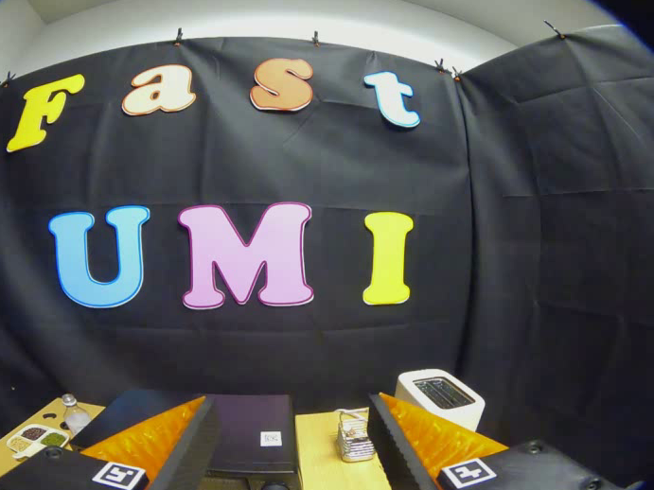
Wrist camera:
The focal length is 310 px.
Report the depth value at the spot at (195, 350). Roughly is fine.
737 millimeters.

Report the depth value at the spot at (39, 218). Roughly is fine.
616 millimeters.

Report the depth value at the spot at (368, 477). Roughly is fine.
420 millimeters.

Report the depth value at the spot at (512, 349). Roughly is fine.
855 millimeters.

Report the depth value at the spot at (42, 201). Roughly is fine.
621 millimeters.

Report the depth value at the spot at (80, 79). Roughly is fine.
655 millimeters.

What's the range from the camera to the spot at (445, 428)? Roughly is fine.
94 millimeters.

